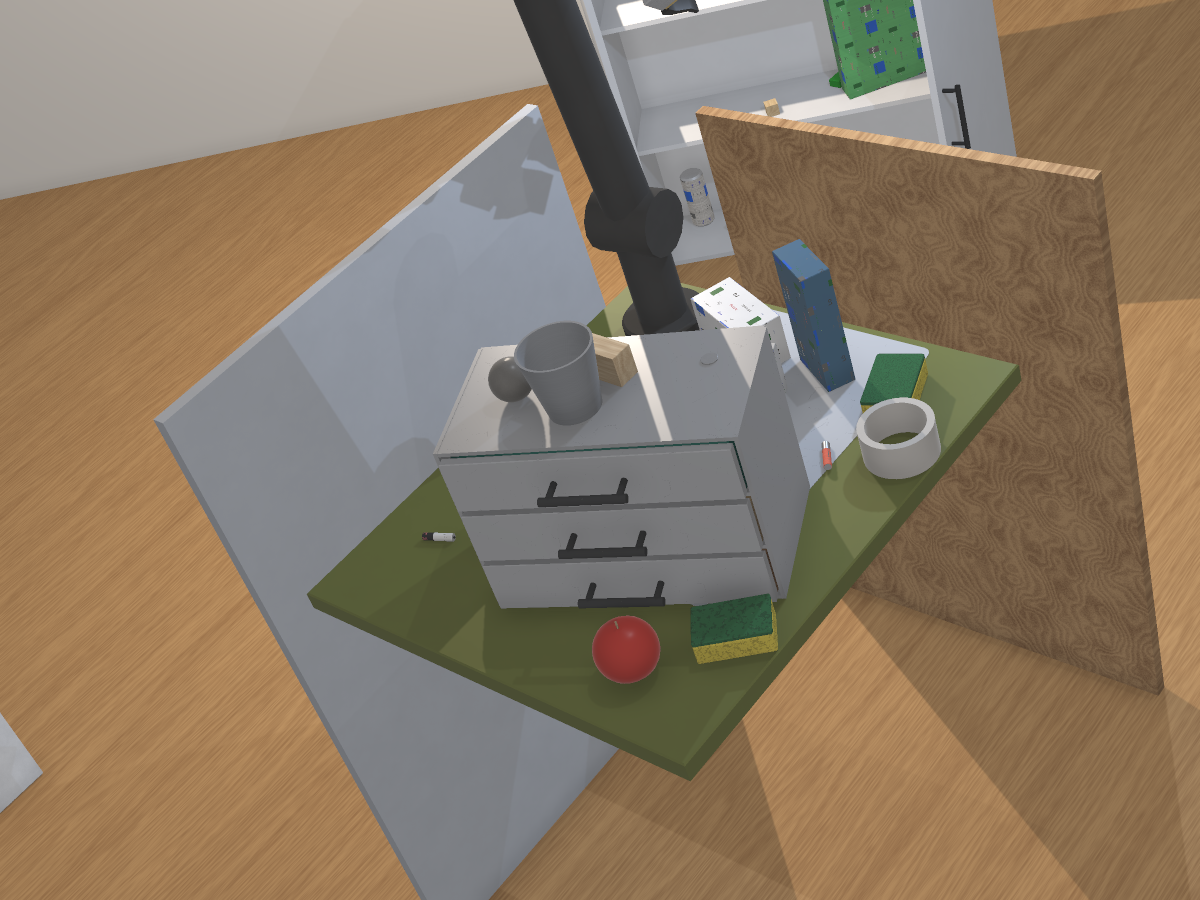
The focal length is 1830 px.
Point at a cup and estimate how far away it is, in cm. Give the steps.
Pixel: (562, 370)
Endpoints: (541, 327), (594, 413)
Apparent span = √((594 - 541)² + (413 - 327)²) = 101 px
True span ≈ 11.6 cm
Depth = focal length · true span / apparent span = 1830 · 11.6 / 101 = 210.2 cm
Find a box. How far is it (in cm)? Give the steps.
Pixel: (814, 314)
Endpoints: (795, 241), (834, 389)
Apparent span = √((834 - 795)² + (389 - 241)²) = 153 px
True span ≈ 19.8 cm
Depth = focal length · true span / apparent span = 1830 · 19.8 / 153 = 236.8 cm
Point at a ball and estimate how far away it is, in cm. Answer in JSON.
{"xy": [508, 381], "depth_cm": 206.9}
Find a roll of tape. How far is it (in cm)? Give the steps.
Pixel: (903, 453)
Endpoints: (860, 446), (937, 430)
Apparent span = √((937 - 860)² + (446 - 430)²) = 79 px
True span ≈ 9.2 cm
Depth = focal length · true span / apparent span = 1830 · 9.2 / 79 = 213.1 cm
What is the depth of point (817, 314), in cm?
228.5
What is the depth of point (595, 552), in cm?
205.4
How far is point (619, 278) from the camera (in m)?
4.235
